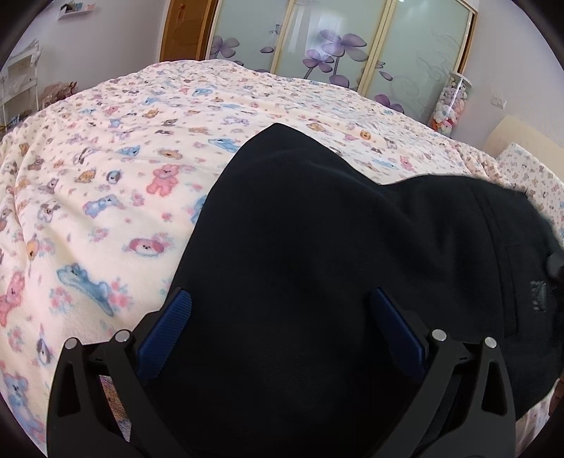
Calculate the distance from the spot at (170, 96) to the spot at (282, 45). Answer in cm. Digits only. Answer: 180.3
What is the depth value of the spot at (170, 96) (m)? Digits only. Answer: 0.375
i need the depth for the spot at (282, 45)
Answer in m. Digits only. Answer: 1.465
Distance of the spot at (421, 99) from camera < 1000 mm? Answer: No
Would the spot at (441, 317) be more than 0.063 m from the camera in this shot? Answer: Yes
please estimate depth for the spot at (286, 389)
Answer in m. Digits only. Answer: 0.086
